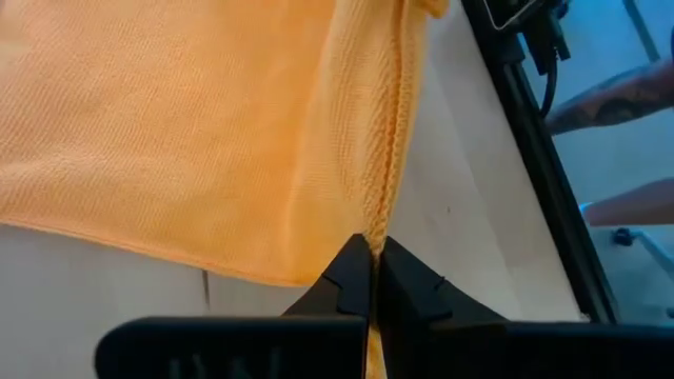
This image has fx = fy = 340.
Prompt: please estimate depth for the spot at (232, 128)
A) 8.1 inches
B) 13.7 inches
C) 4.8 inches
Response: A)

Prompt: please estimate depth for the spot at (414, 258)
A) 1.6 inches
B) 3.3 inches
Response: B)

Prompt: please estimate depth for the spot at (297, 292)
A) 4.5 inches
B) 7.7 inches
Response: B)

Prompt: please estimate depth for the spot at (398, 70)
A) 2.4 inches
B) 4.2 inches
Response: B)

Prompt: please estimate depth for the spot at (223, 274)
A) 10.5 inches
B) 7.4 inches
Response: B)

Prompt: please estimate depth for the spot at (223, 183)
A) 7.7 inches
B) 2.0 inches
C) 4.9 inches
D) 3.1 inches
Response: A)

